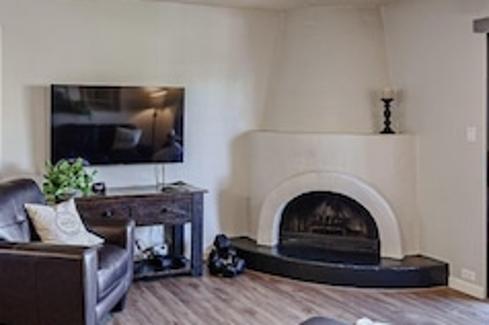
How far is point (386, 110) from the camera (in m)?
4.926
